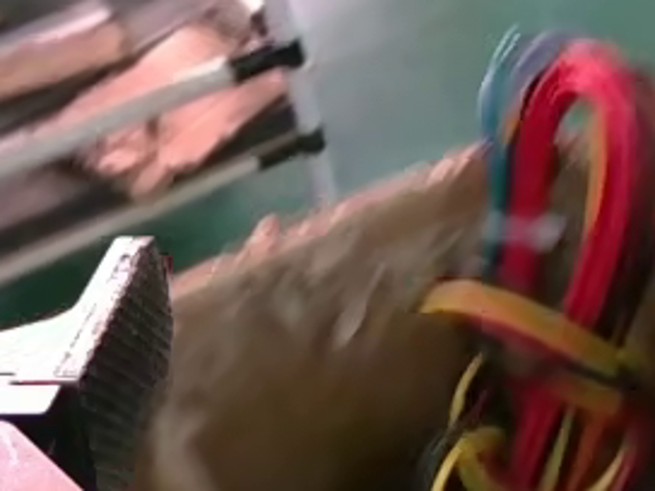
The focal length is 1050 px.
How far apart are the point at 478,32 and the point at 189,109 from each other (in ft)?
2.593

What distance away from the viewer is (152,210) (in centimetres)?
106.3

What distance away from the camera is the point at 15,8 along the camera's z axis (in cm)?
130.7

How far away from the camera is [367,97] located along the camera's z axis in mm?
1676

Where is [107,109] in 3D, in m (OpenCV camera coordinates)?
(-0.216, -0.136, 1.068)

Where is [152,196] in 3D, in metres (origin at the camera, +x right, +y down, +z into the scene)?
(-0.169, -0.049, 1.054)

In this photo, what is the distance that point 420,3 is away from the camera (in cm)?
182.5

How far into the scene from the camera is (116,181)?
41.70 inches

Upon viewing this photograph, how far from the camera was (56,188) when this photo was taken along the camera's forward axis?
107.4cm

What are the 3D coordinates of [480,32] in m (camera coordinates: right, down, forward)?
(0.260, -0.361, 1.751)

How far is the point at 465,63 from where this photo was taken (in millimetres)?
1704

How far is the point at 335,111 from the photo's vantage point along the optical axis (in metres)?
1.658

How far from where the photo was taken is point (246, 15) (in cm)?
118.7
